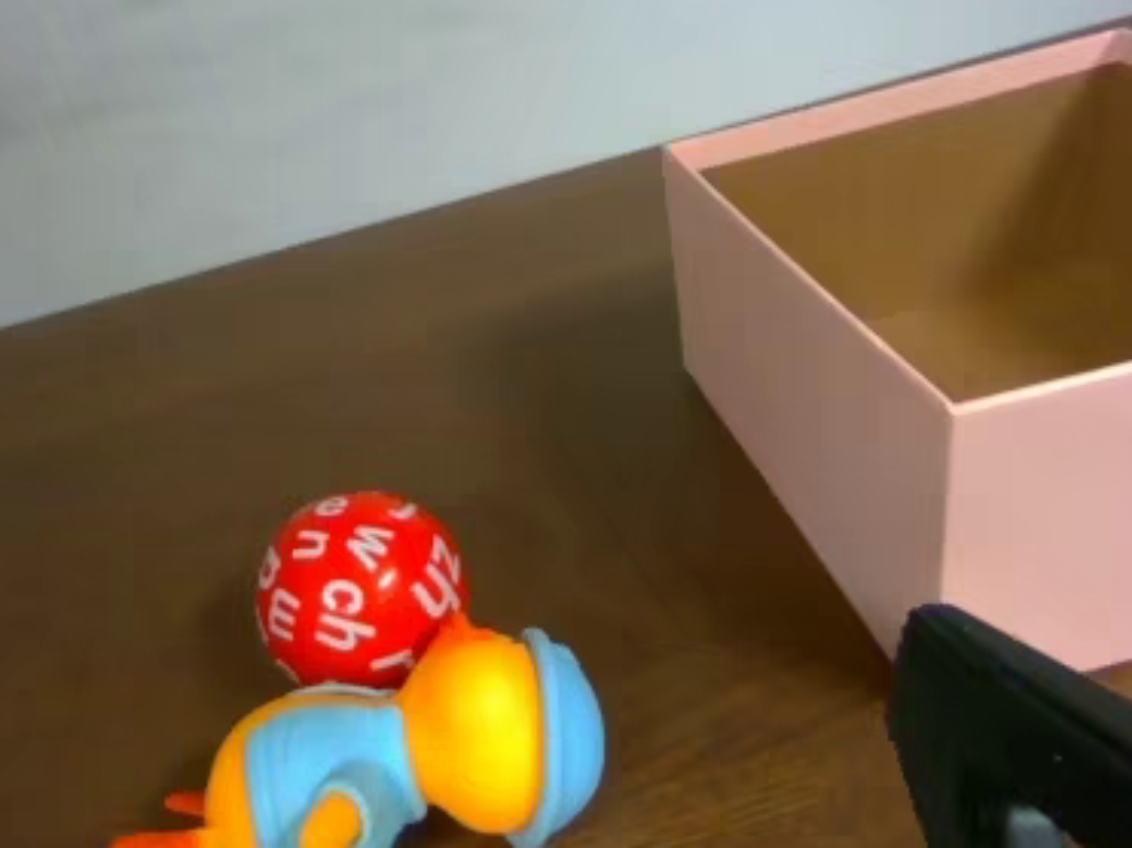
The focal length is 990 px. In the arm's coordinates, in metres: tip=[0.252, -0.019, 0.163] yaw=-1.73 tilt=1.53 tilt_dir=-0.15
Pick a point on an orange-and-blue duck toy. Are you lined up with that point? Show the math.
Orange-and-blue duck toy: pixel (413, 745)
Where the gripper would land if lowered straight down: below the picture
Error right in the picture ≈ -0.033 m
Error up in the picture ≈ 0.100 m
Picture right, in the arm's axes = (cos(yaw), sin(yaw)) = (cos(-1.73), sin(-1.73)) = (-0.159, -0.987)
Picture up, in the arm's axes = (-sin(yaw), cos(yaw)) = (0.987, -0.159)
Move = error right * picture right + error up * picture up = -0.033 * (-0.159, -0.987) + 0.100 * (0.987, -0.159) = (0.104, 0.017) m
New position = tip + move = (0.252, -0.019) + (0.104, 0.017) = (0.356, -0.002) m
Distance to move = sqrt(0.104^2 + 0.017^2) = 0.105 m
Lined up (within 0.02 m)? 0.105 >= 0.02, so no
